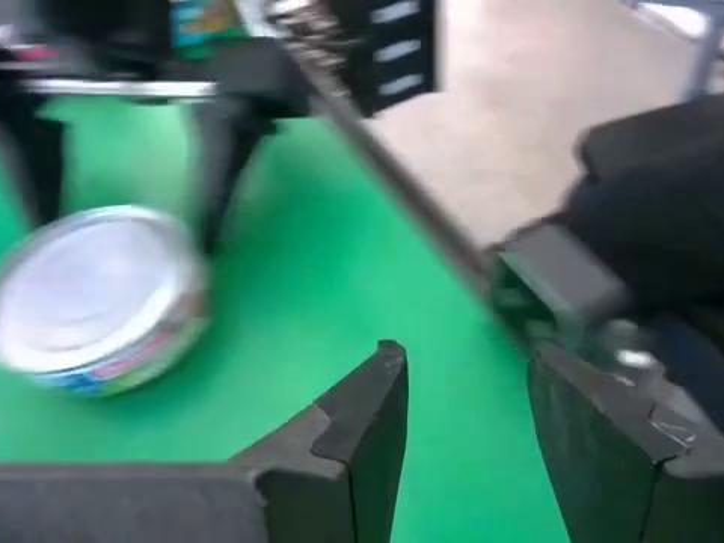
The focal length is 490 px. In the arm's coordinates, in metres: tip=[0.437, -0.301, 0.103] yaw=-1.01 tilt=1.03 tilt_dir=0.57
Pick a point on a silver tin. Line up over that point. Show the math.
Silver tin: at (94, 319)
Spot straight below the gripper: (459, 486)
Error right in the image ≈ -0.144 m
Error up in the image ≈ 0.055 m
Image right, in the arm's axes = (cos(yaw), sin(yaw)) = (cos(-1.01), sin(-1.01)) = (0.532, -0.847)
Image up, in the arm's axes = (-sin(yaw), cos(yaw)) = (0.847, 0.532)
Move = error right · image right + error up · image up = -0.144 · (0.532, -0.847) + 0.055 · (0.847, 0.532) = (-0.030, 0.151) m
Target = tip + move = (0.437, -0.301) + (-0.030, 0.151) = (0.407, -0.150) m
Length of the move = √((-0.030)² + 0.151²) = 0.154 m
Already lined up (within 0.02 m)? 0.154 ≥ 0.02, so no
